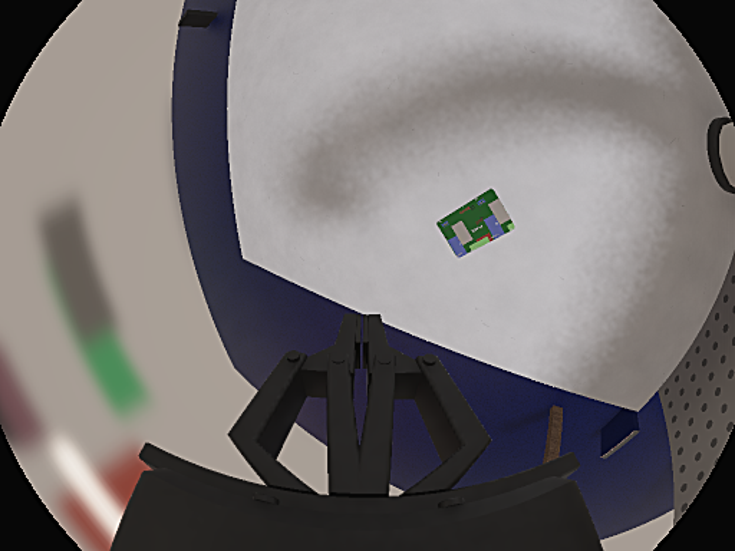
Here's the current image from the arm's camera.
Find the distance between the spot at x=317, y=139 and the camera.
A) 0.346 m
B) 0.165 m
A)
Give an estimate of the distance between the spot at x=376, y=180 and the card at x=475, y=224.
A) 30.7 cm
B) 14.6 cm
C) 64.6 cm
B)
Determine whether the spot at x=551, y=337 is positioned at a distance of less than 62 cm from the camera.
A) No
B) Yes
B)
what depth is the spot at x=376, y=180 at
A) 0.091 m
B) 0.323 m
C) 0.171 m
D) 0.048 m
B)
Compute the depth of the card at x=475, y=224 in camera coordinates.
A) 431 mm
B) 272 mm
B)
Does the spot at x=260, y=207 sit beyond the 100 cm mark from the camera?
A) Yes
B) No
B)
